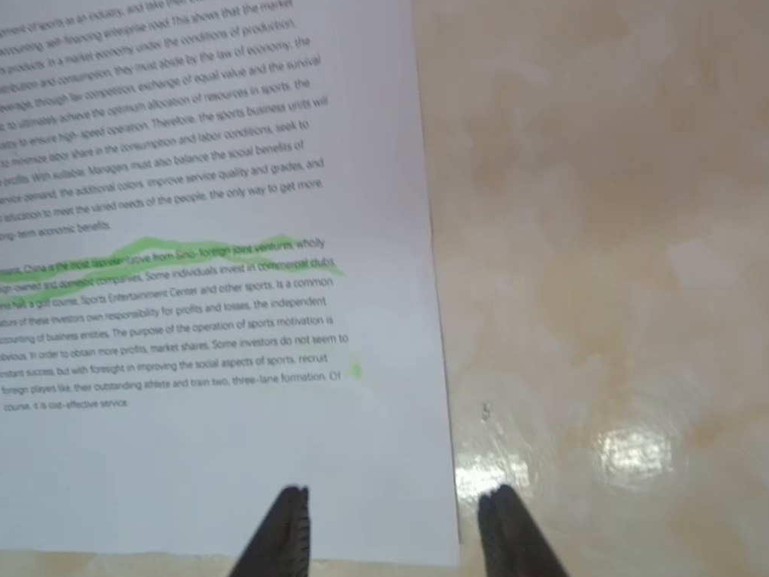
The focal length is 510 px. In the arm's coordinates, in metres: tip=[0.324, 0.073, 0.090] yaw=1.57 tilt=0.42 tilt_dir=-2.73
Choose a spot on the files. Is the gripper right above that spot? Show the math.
Files: at (182, 123)
Going straight down, the gripper lands at: (430, 357)
Gap right in the image ≈ -0.089 m
Gap up in the image ≈ 0.076 m
Image right, in the arm's axes = (cos(yaw), sin(yaw)) = (cos(1.57), sin(1.57)) = (0.001, 1.000)
Image up, in the arm's axes = (-sin(yaw), cos(yaw)) = (-1.000, 0.001)
Move = gap right × image right + gap up × image up = -0.089 × (0.001, 1.000) + 0.076 × (-1.000, 0.001) = (-0.076, -0.089) m
Goal = tip + move = (0.324, 0.073) + (-0.076, -0.089) = (0.248, -0.016) m
Length of the move = √((-0.076)² + (-0.089)²) = 0.117 m
Lined up (within 0.02 m)? 0.117 ≥ 0.02, so no
